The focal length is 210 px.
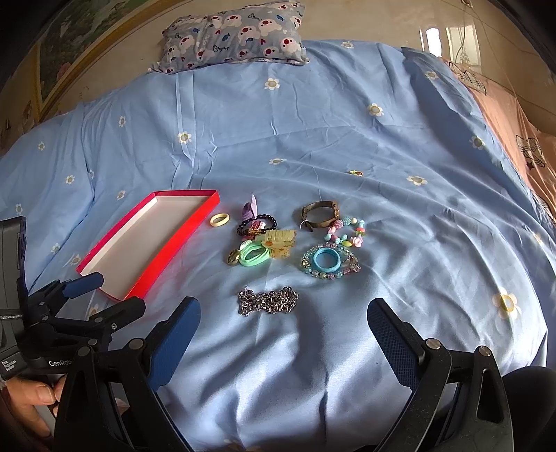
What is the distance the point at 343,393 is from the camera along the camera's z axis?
0.133 meters

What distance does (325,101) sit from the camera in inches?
20.86

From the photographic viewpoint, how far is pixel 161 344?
0.066 m

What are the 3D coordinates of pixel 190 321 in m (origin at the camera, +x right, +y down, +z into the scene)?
(-0.046, 0.042, 0.095)

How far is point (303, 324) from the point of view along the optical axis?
7.29 inches

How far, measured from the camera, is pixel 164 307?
9.06 inches

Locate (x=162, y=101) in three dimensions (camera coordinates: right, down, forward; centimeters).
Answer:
(-40.6, -46.2, 52.9)

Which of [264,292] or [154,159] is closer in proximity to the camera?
[264,292]

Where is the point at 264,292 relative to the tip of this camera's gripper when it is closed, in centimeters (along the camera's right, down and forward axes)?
(-2.0, 2.2, 9.5)

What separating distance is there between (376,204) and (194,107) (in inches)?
24.52

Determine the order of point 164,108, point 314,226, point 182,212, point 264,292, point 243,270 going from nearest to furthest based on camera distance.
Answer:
point 264,292 < point 243,270 < point 314,226 < point 182,212 < point 164,108

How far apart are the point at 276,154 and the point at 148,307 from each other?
0.474m

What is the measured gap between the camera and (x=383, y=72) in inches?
18.96

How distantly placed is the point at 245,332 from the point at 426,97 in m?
0.770

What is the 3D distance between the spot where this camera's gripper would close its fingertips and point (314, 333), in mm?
68

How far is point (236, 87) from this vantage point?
1.784ft

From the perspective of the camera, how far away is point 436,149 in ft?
1.434

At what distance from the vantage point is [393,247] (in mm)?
238

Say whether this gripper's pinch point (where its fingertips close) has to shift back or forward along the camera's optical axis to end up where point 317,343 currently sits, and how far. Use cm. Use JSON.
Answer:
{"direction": "forward", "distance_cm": 3.4}

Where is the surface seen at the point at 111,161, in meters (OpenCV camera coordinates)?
(-0.685, -0.309, 0.608)

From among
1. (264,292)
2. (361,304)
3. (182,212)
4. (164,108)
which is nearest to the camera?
(361,304)

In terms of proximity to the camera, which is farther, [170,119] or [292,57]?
[170,119]

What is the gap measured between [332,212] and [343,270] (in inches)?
4.85

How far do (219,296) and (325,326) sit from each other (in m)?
0.122

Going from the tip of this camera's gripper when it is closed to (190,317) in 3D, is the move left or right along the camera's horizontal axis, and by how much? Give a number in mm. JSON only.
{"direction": "left", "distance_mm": 47}

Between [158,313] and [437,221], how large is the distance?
1.335ft

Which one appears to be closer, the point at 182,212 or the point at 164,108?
the point at 182,212
